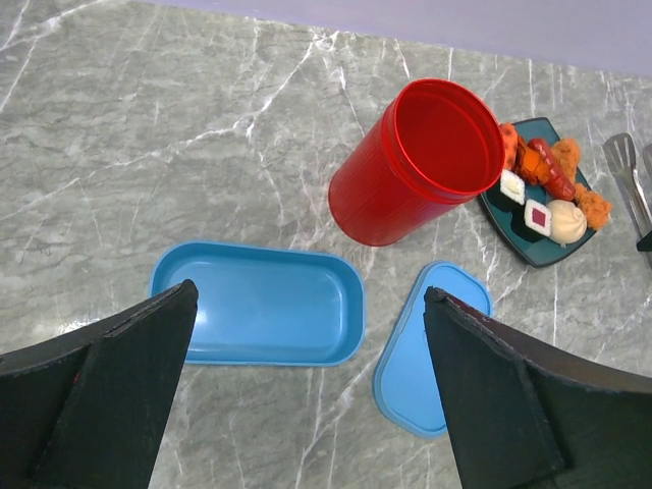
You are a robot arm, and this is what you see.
Quick one: lateral offset from the jaws to the tall red cup @ (x=433, y=152)?
Answer: Right by 11 cm
Should the TCP slide left or right to align with the dark teal plate @ (x=542, y=254)?
Answer: Right
